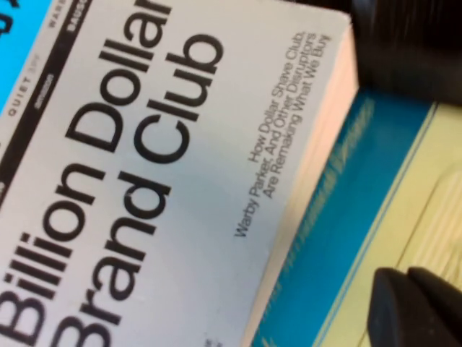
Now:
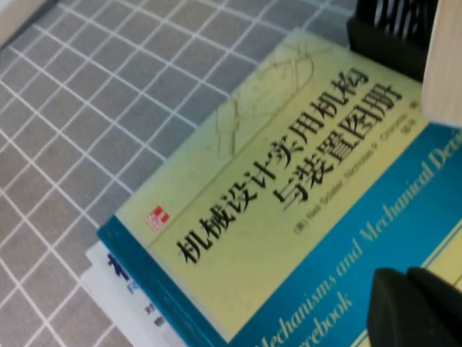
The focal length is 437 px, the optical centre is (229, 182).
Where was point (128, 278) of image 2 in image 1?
out of view
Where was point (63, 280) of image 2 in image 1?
out of view
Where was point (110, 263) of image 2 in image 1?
out of view
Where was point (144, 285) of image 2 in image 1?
out of view
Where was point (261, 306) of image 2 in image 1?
out of view
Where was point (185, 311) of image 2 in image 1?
out of view
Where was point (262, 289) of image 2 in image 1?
out of view
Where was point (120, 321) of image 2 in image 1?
out of view
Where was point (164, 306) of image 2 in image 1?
out of view
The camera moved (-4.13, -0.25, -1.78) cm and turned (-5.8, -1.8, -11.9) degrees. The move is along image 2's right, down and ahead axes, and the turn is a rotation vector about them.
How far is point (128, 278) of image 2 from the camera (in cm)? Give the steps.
In image 1: out of view, so can't triangulate
Depth by eye ~ 25.0 cm
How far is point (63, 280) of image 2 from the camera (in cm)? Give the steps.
In image 1: out of view, so can't triangulate
Depth by eye ~ 27.7 cm
